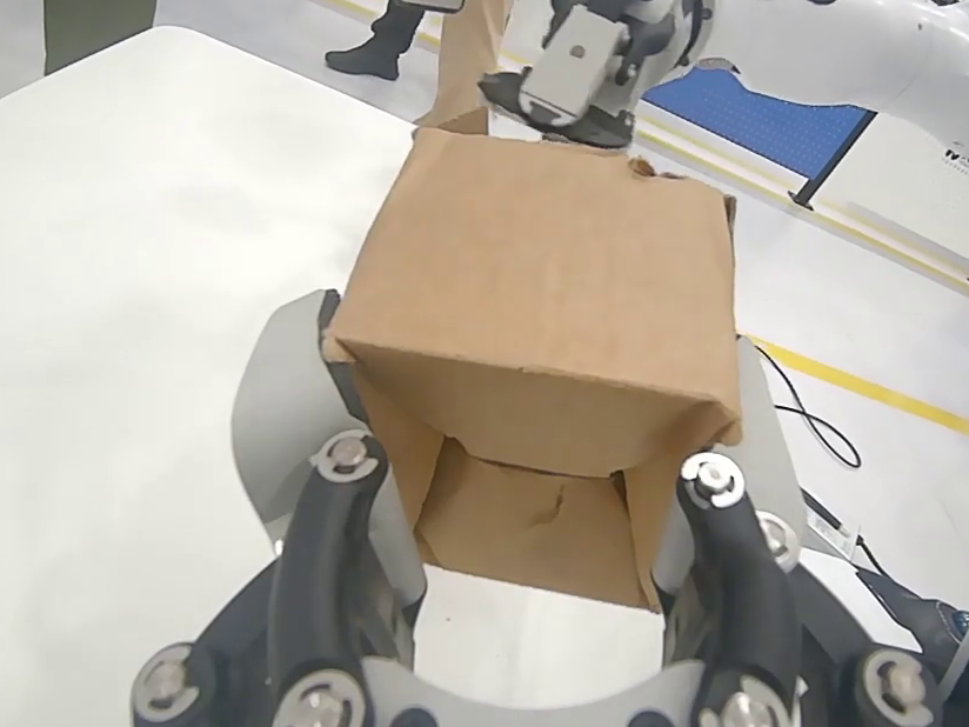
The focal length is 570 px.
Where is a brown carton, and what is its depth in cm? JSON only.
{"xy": [536, 333], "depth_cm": 10.6}
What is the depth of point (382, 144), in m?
0.540
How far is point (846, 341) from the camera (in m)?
2.212
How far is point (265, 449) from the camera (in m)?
0.095
